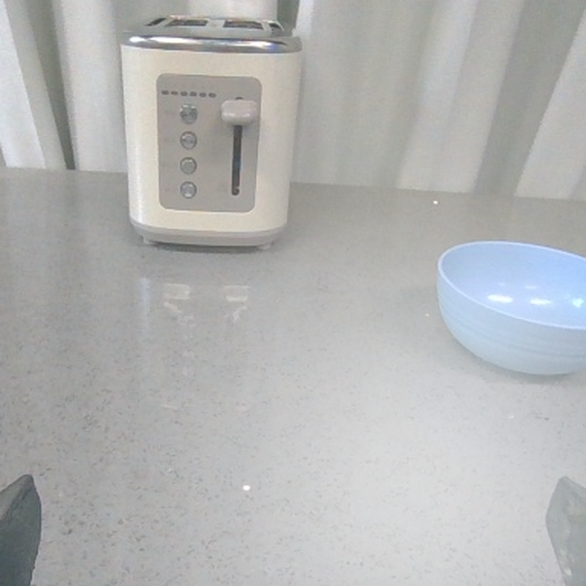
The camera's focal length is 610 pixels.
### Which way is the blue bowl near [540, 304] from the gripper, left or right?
Right

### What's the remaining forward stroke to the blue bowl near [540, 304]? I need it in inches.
About 13.7 inches

